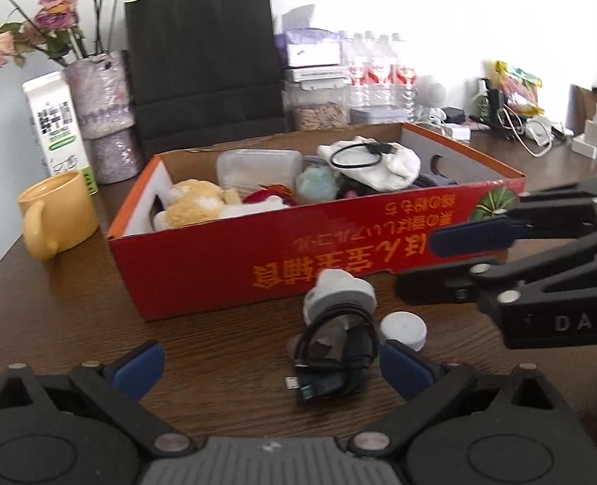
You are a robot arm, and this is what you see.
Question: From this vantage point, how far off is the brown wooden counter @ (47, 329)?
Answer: Approximately 221 mm

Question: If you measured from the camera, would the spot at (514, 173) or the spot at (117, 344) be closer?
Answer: The spot at (117, 344)

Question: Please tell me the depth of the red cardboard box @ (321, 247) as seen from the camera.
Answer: Approximately 223 mm

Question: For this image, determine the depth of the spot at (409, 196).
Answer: Approximately 219 mm

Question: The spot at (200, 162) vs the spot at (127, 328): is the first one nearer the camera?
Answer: No

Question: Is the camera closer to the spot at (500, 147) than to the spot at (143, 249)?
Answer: No

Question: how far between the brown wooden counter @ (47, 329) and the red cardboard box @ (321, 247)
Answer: Approximately 233 mm

